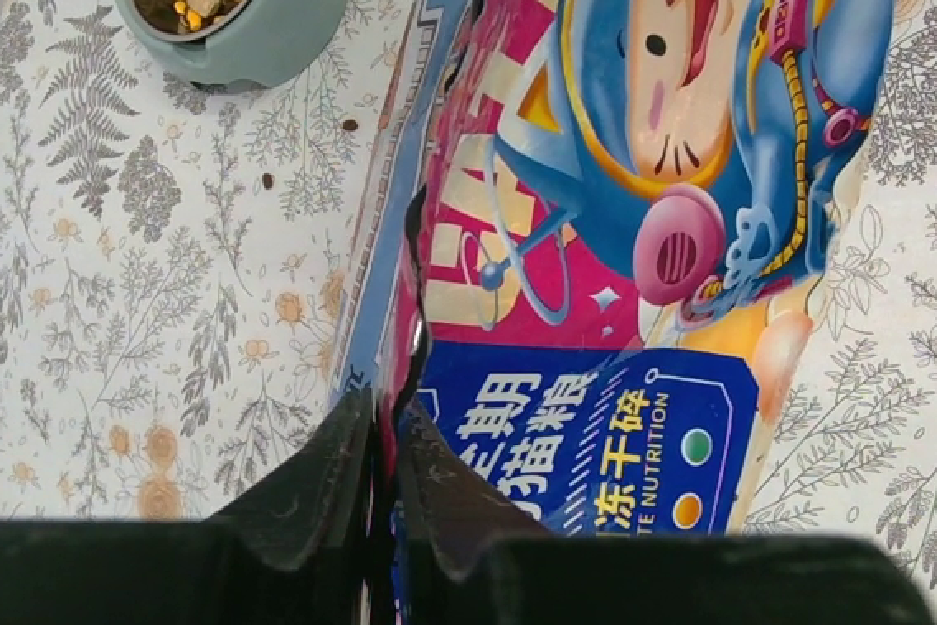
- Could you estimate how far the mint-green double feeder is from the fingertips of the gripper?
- 33.8 centimetres
